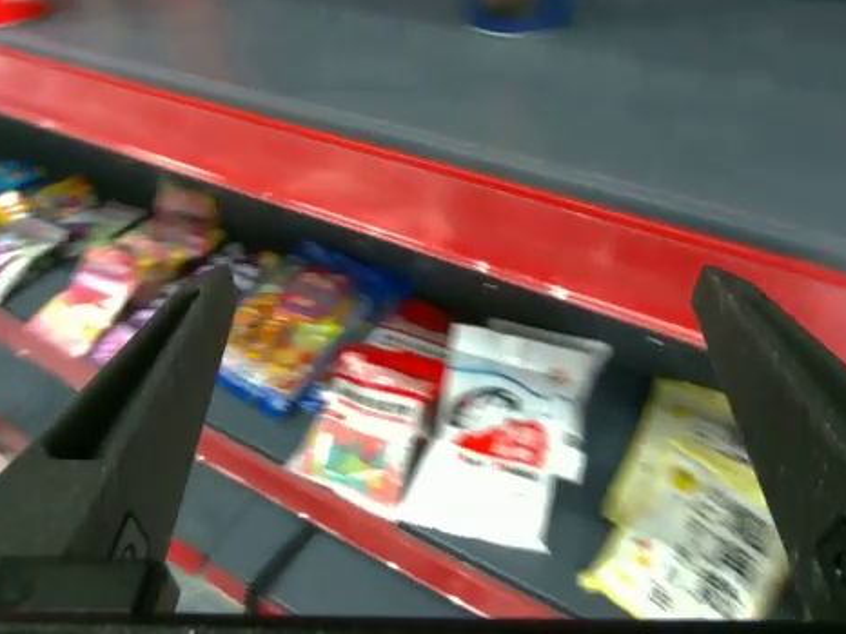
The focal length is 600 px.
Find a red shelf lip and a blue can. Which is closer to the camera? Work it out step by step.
Red shelf lip: pixel (467, 585), depth ≈ 56.2 cm
Blue can: pixel (516, 17), depth ≈ 34.9 cm
Depths: 34.9 < 56.2
Closer to the camera: blue can
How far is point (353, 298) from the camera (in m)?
0.757
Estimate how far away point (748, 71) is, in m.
0.319
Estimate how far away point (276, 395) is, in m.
0.663
